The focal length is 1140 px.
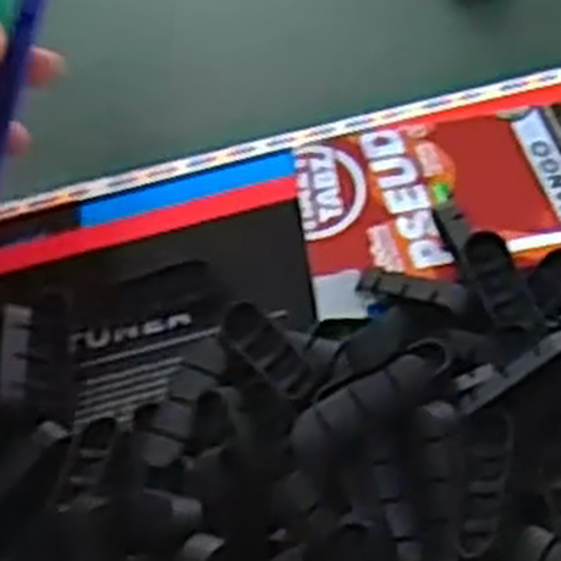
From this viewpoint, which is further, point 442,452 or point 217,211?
point 217,211

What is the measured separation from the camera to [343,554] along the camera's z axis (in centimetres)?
33.7

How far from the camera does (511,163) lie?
0.45 meters

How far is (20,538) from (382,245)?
0.17 metres

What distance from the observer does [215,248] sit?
0.45 meters

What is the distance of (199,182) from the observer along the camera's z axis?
462 millimetres

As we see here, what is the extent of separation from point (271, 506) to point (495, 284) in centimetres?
11.1

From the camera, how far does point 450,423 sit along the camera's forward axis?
358 millimetres

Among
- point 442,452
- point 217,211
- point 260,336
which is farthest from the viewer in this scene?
point 217,211

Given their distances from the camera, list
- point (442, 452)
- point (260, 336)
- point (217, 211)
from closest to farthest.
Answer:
point (442, 452), point (260, 336), point (217, 211)

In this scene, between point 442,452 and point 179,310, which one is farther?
point 179,310

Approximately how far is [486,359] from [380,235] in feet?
0.26

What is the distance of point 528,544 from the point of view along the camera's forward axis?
338 mm

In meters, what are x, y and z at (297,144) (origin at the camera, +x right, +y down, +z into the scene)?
(0.007, -0.054, 0.461)

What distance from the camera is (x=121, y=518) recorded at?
1.203 ft

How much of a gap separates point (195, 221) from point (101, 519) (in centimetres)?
13.6

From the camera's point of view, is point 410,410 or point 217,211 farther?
point 217,211

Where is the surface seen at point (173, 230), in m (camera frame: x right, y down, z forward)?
(-0.041, -0.020, 0.454)

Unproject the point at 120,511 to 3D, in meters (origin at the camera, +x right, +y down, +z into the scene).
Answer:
(-0.050, 0.073, 0.367)

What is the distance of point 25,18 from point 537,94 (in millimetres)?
201

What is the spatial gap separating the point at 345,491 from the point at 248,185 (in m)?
0.15

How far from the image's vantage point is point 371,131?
18.07 inches

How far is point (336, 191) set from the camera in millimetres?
448
